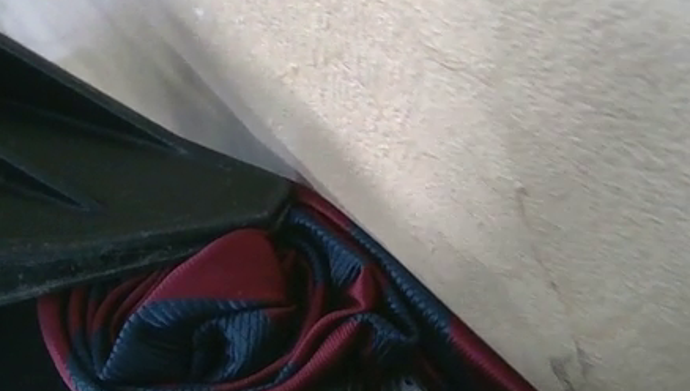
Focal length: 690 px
Of the two, point column 462, row 229 and point column 545, row 180, which one is farther back?

Point column 462, row 229

Of the two, point column 393, row 251 and point column 405, row 111, which one is farther back?

Point column 393, row 251

Of the two, point column 410, row 210 and point column 43, row 199, which one is farther back?

Point column 43, row 199

Estimate how far point column 545, row 180 lies from point column 462, row 229 in the physical scene. [centimetres]

2.4 cm

How far apart are point column 405, row 111 and point column 43, row 199 in real space, point to point in centimetres?

7.9 cm

how far is point column 393, row 251 from point column 410, row 210 in real life
[centimetres]

1.6 cm

Guess how far point column 73, row 295 is from the lens. [centimetres]

13.9 cm

